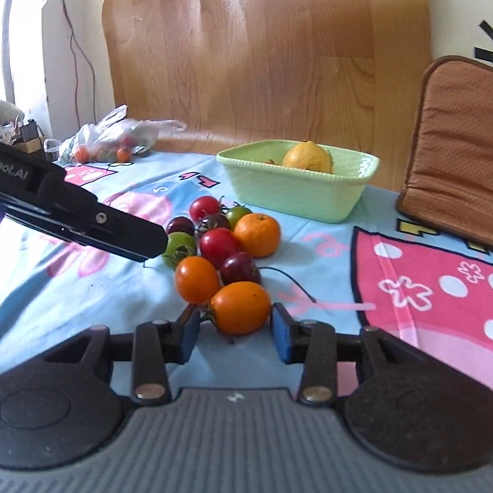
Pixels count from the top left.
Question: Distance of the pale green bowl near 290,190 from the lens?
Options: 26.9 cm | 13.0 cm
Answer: 26.9 cm

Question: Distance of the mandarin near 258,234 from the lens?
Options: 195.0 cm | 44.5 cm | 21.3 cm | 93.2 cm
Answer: 21.3 cm

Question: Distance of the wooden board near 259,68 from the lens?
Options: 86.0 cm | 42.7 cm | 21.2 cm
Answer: 42.7 cm

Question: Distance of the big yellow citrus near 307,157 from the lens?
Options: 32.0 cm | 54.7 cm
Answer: 32.0 cm

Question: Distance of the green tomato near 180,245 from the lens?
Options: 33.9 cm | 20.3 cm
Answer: 20.3 cm

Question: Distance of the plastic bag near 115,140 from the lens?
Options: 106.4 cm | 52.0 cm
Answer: 52.0 cm

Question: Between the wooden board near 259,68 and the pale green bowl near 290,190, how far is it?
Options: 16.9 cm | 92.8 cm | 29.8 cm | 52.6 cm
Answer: 29.8 cm

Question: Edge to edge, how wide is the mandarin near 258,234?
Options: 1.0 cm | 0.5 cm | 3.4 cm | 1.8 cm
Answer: 3.4 cm

